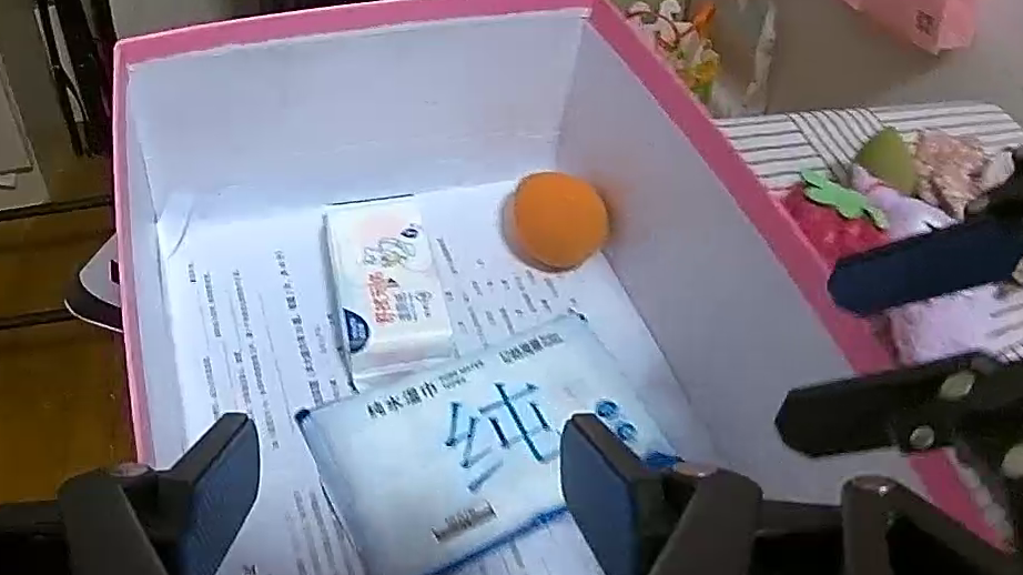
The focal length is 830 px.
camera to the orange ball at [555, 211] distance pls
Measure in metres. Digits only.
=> 0.354
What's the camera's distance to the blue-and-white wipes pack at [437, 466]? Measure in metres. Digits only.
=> 0.283
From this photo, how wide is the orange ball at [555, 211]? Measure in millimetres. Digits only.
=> 46
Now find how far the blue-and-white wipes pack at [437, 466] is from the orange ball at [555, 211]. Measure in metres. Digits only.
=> 0.128
